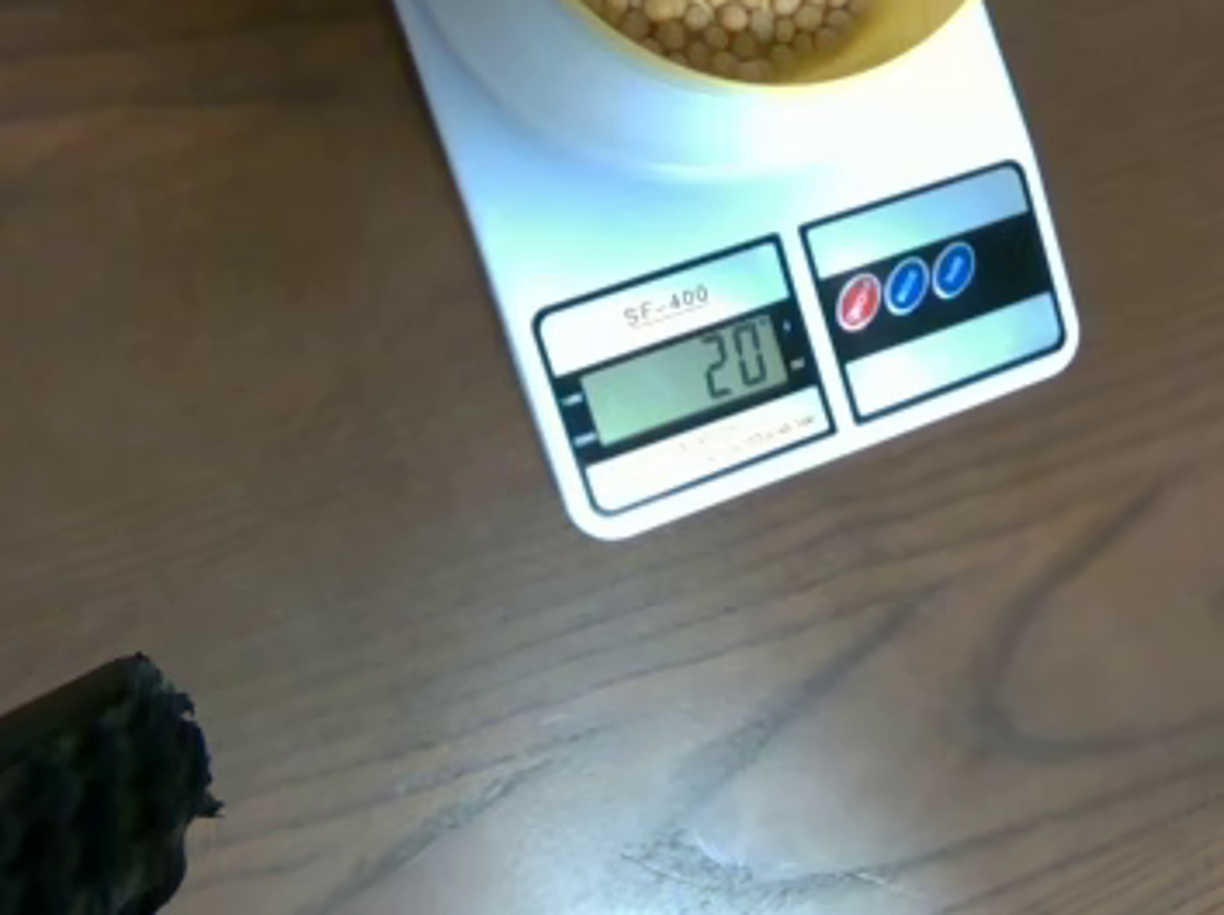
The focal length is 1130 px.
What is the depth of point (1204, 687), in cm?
33.8
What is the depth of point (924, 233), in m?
0.30
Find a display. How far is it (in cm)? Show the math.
Location: (698, 376)
Edge pixels: (595, 409), (779, 346)
Size in the image = sqrt((779 - 595)^2 + (409 - 346)^2) = 194 px
Actual size ≈ 5.0 cm
Depth = focal length * actual size / size in the image = 1130 * 5.0 / 194 = 29.1 cm
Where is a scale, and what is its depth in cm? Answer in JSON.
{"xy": [774, 261], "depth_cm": 29.4}
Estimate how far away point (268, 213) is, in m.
0.29
